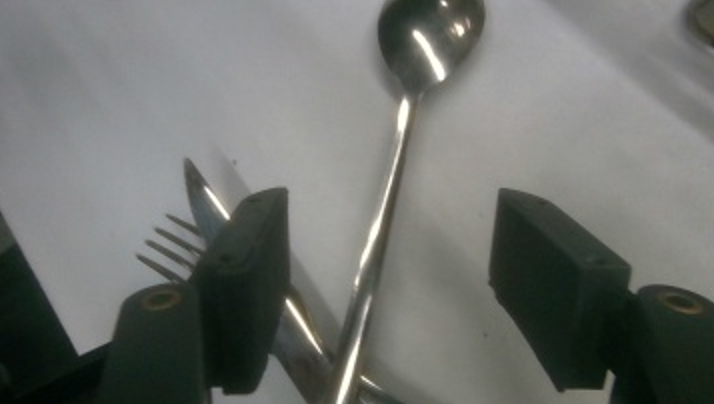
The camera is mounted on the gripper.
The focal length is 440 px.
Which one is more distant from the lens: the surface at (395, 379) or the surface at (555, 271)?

surface at (395, 379)

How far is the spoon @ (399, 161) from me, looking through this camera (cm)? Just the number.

15.2

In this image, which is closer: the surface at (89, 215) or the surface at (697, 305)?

surface at (697, 305)

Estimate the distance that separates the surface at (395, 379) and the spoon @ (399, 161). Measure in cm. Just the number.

7.2

